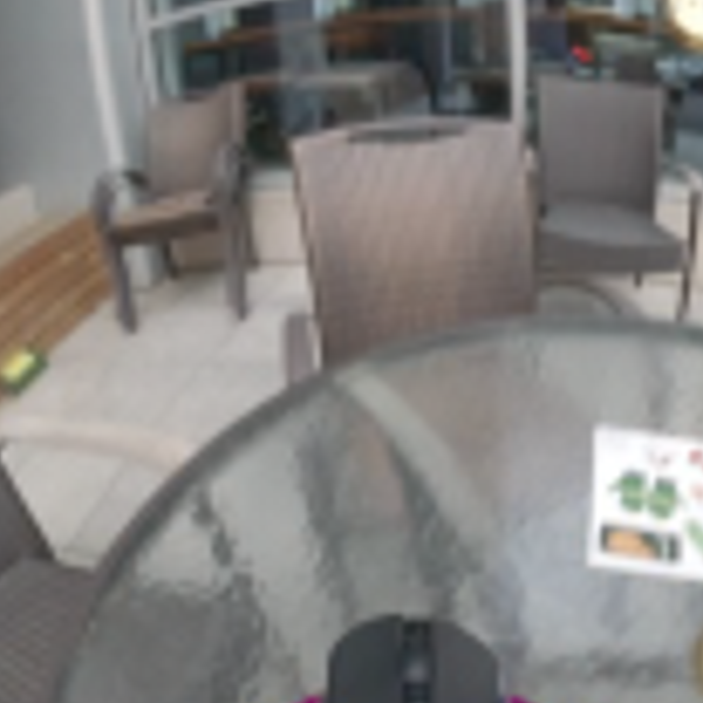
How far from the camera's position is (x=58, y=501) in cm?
166.1

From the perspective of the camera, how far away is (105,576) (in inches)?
15.90

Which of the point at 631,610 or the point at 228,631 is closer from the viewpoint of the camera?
the point at 631,610

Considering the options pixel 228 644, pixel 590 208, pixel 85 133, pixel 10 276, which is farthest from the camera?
pixel 85 133

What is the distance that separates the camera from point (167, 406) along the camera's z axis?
206.2cm

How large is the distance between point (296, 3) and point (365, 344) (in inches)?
92.92

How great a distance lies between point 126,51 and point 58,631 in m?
2.754

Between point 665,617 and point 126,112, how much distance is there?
305.8cm

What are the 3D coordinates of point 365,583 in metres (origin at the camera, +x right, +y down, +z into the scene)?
(0.008, 0.153, 0.376)

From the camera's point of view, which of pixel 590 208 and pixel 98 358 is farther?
pixel 98 358

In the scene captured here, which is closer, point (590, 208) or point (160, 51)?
point (590, 208)

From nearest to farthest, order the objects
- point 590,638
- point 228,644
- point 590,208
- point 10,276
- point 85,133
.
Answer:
point 590,638, point 228,644, point 590,208, point 10,276, point 85,133

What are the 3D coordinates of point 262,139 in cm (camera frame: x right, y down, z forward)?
(-51.5, -122.7, 324.9)

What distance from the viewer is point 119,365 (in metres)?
2.383

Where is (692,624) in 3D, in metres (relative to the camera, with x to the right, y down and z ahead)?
(0.217, 0.164, 0.304)

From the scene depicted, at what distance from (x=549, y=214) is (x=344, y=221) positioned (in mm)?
1206

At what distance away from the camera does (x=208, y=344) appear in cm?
241.4

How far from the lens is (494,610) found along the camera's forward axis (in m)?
0.342

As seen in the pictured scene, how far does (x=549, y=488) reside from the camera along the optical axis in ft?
1.415

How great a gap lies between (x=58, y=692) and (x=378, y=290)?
3.341 ft

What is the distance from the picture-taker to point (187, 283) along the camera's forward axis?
3.054m

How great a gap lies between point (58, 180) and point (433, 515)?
309.0cm

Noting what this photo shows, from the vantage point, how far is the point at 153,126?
2.686 metres
